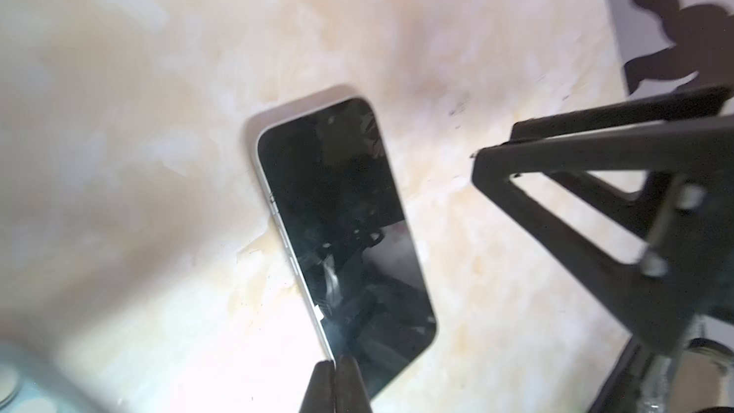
the phone seen at column 323, row 168 overall length (centimetres)	15.2
the phone seen at column 323, row 168 observed depth (centimetres)	16.6
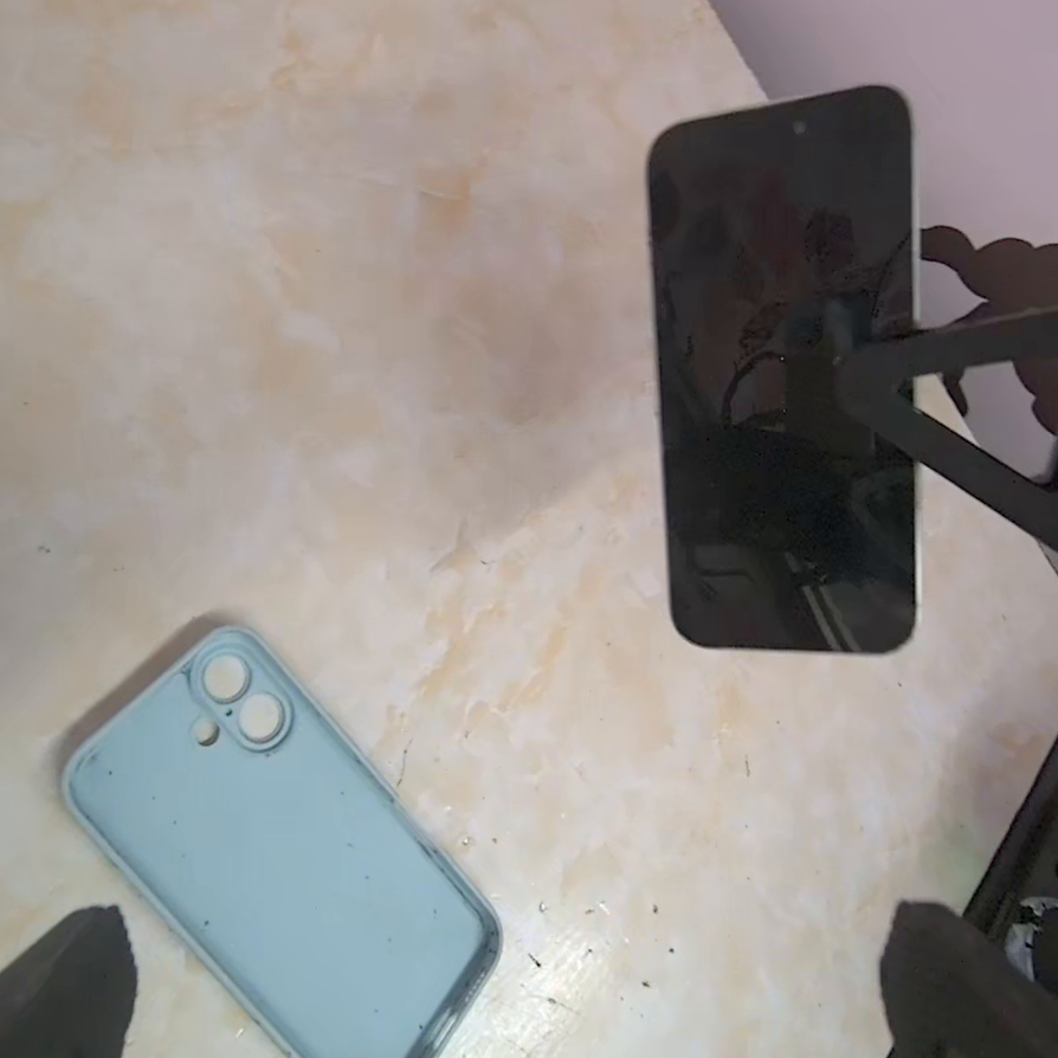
the phone case seen at column 266, row 844 overall length (centimetres)	15.3
the phone case seen at column 266, row 844 observed depth (centimetres)	26.9
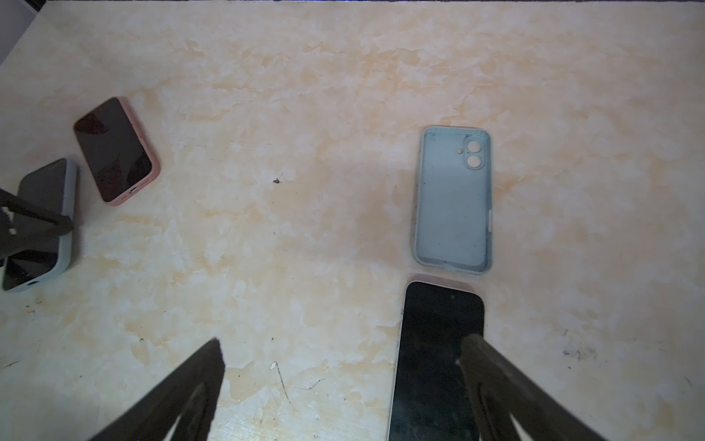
the pale blue case seen at column 454, row 199 overall length (centimetres)	15.1
the phone seen at column 121, row 160 observed depth (centimetres)	31.7
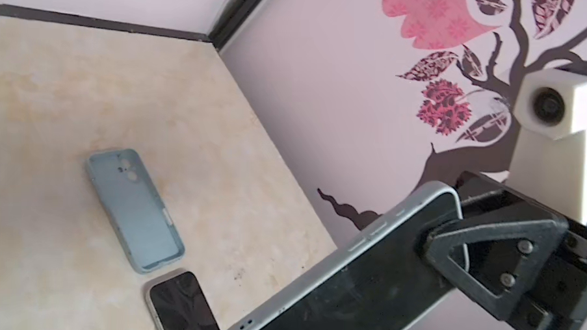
the pale blue phone case overall length (centimetres)	15.2
the bare phone seen at column 179, row 305 observed depth (centimetres)	48.9
